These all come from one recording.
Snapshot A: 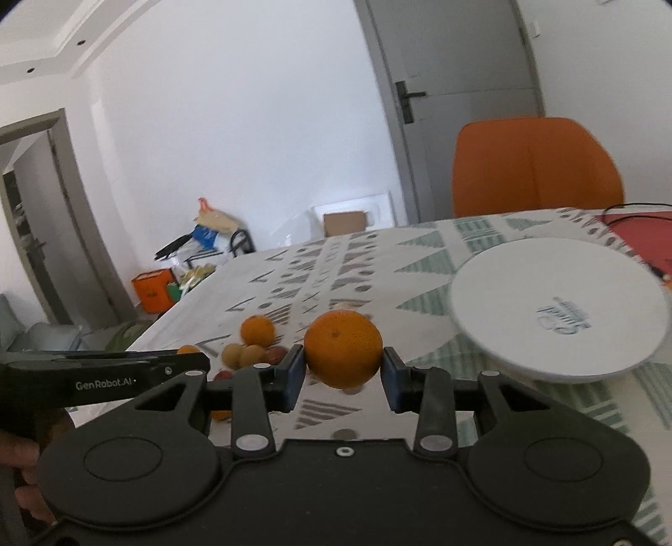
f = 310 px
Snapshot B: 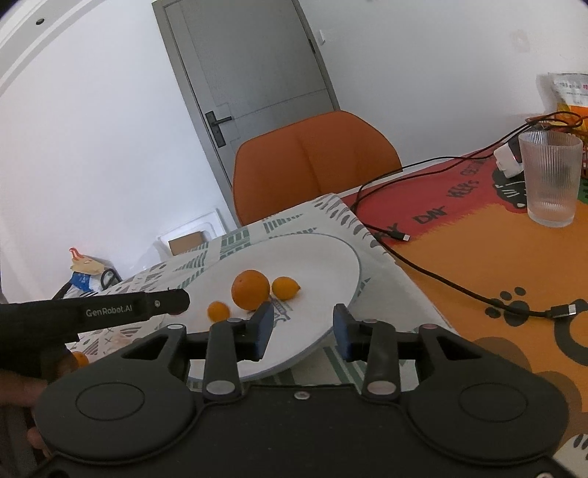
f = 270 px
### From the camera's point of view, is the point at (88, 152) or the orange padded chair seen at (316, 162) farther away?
The point at (88, 152).

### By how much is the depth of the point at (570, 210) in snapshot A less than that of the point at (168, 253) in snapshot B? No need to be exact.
1231 mm.

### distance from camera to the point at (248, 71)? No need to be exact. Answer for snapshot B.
Approximately 1411 mm.

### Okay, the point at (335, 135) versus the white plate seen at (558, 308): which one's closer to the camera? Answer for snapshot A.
The white plate seen at (558, 308).

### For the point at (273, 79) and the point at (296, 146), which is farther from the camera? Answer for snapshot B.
The point at (273, 79).

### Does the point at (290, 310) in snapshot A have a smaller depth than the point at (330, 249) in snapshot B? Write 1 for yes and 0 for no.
0

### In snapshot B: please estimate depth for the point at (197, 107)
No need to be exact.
Approximately 1430 mm.

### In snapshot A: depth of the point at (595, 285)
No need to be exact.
Approximately 235 mm.

